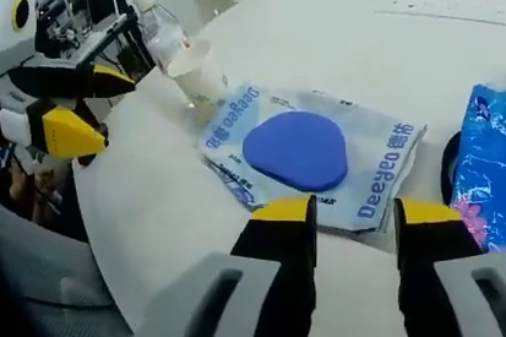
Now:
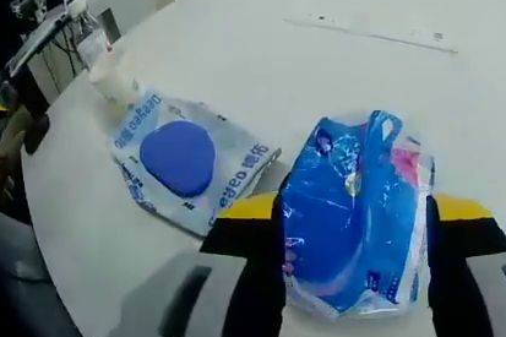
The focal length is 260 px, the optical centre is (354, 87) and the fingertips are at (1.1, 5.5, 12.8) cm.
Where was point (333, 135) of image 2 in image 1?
[488, 101]
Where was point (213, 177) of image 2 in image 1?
[350, 164]
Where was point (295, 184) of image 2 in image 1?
[469, 151]
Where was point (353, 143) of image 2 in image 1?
out of view
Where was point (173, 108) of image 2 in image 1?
[277, 99]
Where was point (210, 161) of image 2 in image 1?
[341, 148]
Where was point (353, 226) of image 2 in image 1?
out of view
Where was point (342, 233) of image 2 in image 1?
out of view
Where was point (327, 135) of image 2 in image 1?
[484, 101]
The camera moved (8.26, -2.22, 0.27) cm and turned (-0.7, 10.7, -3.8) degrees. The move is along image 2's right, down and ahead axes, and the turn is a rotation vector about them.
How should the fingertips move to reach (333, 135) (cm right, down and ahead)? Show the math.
Same point in image 1: (488, 101)
Lens distortion: too large to triangulate
Depth by eye: about 19.1 cm
Right of the camera = (x - centre x) * depth / focal length = (333 - 354) * 19.1 / 260 = -1.5 cm
Down from the camera = (y - centre y) * depth / focal length = (135 - 87) * 19.1 / 260 = 3.5 cm
Offset = (right, down, depth) - fingertips = (-1.5, 3.5, 19.1) - (1.1, 5.5, 12.8) = (-2.6, -2.0, 6.3) cm
Between the fingers? no
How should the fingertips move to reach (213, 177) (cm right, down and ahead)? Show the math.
Same point in image 1: (350, 164)
Lens distortion: too large to triangulate
Depth by eye: about 20.0 cm
Right of the camera: about -12.8 cm
Down from the camera: about 8.2 cm
Offset = (right, down, depth) - fingertips = (-12.8, 8.2, 20.0) - (1.1, 5.5, 12.8) = (-13.9, 2.7, 7.2) cm
Between the fingers? no
